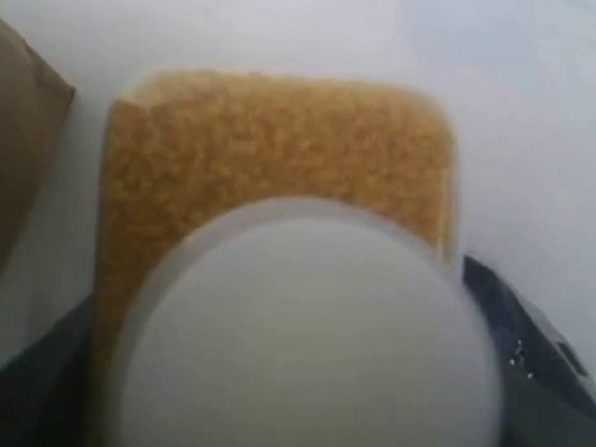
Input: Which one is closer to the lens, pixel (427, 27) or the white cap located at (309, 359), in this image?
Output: The white cap located at (309, 359) is the nearer one.
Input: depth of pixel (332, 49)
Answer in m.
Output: Roughly 0.221 m from the viewpoint.
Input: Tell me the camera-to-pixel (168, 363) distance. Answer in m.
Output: Estimated at 0.064 m.
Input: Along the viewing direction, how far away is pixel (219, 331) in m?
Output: Roughly 0.065 m.
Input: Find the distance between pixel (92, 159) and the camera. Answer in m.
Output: The camera is 0.208 m from pixel (92, 159).
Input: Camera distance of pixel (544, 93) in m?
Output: Roughly 0.228 m.
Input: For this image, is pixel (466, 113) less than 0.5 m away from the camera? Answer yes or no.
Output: yes
